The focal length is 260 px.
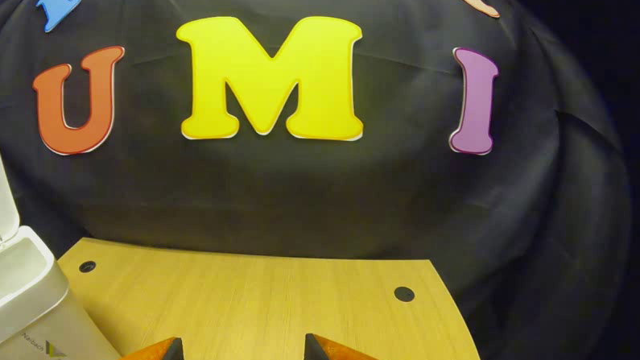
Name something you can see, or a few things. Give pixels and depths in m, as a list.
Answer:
- table (252, 306): 0.451 m

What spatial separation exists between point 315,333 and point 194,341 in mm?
230

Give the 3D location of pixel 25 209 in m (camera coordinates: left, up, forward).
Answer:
(0.931, -0.047, 0.420)

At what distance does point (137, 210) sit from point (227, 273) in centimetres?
28.7

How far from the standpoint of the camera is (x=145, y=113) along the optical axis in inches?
17.15

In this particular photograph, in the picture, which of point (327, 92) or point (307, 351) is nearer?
point (307, 351)

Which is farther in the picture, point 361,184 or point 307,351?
point 361,184

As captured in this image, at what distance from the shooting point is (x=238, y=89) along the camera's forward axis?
0.46 metres

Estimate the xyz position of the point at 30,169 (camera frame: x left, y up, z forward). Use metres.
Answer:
(0.801, 0.097, 0.394)

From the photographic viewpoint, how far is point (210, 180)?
1.687 feet

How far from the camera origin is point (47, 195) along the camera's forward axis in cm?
43.2

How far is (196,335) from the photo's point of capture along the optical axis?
1.133 ft

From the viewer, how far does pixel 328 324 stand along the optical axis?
17.13 inches

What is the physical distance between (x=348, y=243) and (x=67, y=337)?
0.61 meters

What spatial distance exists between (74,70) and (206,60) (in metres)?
0.36

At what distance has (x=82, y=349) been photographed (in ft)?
0.47

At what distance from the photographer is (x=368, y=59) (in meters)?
0.48

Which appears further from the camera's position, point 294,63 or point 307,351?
point 294,63
